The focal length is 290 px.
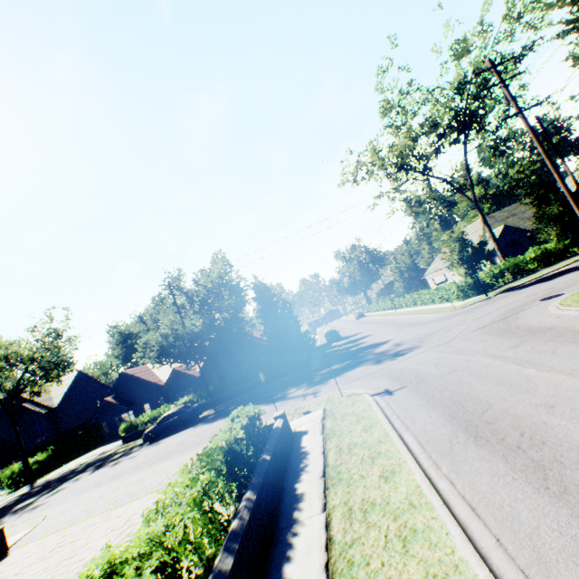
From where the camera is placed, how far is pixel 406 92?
2577 centimetres

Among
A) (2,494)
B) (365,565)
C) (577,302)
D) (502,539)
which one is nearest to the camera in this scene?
(502,539)

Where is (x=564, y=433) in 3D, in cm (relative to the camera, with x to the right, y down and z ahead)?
(509, 267, 535)

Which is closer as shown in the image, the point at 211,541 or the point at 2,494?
the point at 211,541

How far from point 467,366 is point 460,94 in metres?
26.5

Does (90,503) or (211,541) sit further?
(90,503)

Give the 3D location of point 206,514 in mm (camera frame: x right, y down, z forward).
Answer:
(-1578, 4286, 5520)

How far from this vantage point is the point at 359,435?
8.58 meters

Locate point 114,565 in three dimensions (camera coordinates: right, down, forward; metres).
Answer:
(-2.42, 3.83, 4.01)

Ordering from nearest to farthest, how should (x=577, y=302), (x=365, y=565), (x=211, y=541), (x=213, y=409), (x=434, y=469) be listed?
(x=365, y=565) < (x=211, y=541) < (x=434, y=469) < (x=577, y=302) < (x=213, y=409)

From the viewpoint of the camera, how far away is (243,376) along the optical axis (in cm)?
2795

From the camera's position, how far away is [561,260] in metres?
25.5

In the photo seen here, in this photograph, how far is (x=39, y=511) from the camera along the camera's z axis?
54.2ft

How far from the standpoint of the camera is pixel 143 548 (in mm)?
4188

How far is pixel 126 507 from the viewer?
1118cm

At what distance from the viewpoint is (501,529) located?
4.09 m

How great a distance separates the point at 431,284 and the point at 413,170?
92.9 ft

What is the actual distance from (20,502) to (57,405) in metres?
21.3

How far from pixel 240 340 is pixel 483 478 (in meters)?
23.8

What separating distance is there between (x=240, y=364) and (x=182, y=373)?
7440 millimetres

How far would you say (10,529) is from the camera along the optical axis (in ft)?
48.7

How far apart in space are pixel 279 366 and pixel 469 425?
73.5 feet

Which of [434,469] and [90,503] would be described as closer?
[434,469]
